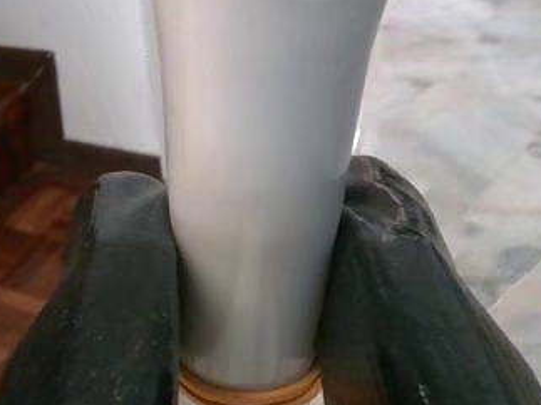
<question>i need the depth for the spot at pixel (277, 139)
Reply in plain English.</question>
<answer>The spot at pixel (277, 139) appears at a camera distance of 68 mm.</answer>
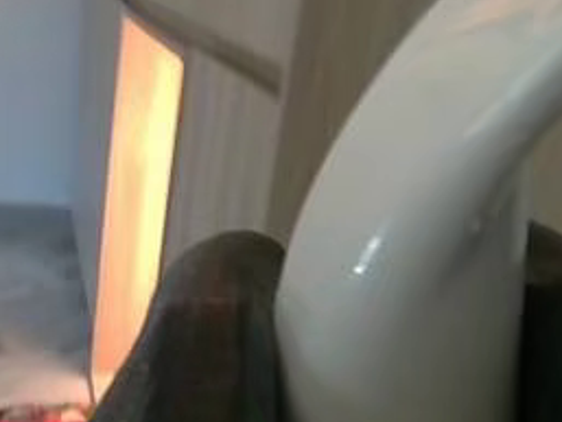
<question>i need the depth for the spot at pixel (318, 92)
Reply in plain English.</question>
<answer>The spot at pixel (318, 92) appears at a camera distance of 665 mm.</answer>
